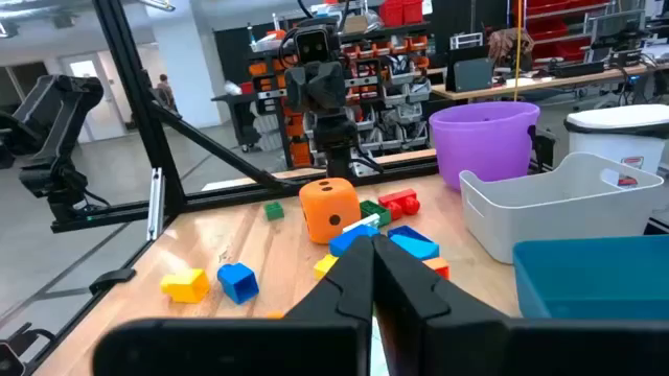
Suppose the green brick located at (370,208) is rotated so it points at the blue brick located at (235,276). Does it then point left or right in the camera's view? Left.
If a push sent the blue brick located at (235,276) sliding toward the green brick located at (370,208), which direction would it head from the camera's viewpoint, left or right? Right.
